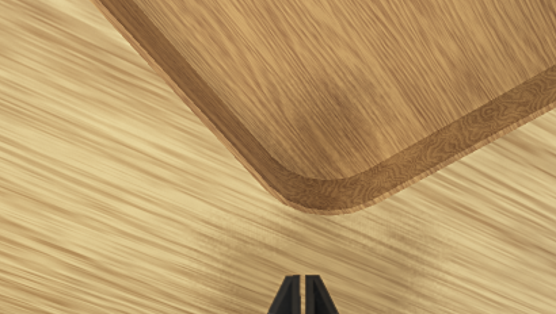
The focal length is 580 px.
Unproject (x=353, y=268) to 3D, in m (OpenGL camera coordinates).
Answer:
(0.059, -0.087, -0.455)

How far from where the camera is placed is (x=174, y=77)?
333 millimetres

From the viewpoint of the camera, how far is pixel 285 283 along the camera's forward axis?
121 millimetres

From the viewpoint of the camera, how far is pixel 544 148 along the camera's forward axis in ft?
1.27

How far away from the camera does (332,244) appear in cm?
44.2

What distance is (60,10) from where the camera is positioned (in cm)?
34.7

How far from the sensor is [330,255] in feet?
1.47

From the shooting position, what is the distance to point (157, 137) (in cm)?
39.4

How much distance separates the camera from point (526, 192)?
1.344 ft

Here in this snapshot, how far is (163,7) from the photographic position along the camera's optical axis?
1.117ft
